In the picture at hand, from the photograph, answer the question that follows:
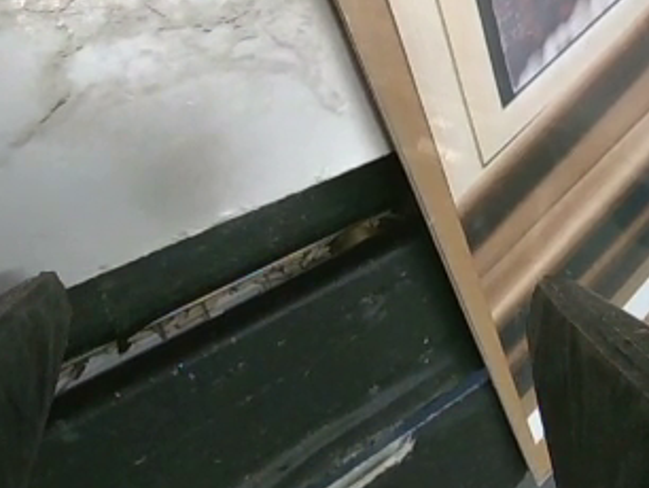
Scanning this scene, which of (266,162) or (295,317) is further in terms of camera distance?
(295,317)

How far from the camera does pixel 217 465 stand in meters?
0.20

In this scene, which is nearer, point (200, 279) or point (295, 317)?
point (200, 279)

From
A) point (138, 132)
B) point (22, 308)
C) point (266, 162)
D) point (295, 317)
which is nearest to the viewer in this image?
point (22, 308)

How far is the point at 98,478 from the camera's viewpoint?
182 mm

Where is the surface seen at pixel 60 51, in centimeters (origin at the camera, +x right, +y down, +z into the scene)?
(-4.5, -3.3, 13.9)

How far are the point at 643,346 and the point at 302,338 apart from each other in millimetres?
113

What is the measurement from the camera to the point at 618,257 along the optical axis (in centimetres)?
28.4

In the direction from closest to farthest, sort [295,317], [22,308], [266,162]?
[22,308]
[266,162]
[295,317]

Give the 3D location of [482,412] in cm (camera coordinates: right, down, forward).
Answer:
(5.1, 5.4, 27.1)

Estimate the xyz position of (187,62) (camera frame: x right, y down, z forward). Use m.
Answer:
(-0.026, -0.034, 0.155)

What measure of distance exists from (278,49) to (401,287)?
3.26 inches

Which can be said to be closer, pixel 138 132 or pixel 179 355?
pixel 138 132

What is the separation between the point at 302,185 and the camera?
0.610ft

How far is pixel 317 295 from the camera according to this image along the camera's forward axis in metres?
0.21

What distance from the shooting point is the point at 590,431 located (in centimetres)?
11.4

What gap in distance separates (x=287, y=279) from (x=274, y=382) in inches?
1.05

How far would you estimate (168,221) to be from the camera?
0.17m

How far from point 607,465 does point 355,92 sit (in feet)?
0.34

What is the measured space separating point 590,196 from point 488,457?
95 mm

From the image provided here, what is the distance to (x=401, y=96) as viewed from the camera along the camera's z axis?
0.619ft

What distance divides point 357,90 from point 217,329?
0.206 ft

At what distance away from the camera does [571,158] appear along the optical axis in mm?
244
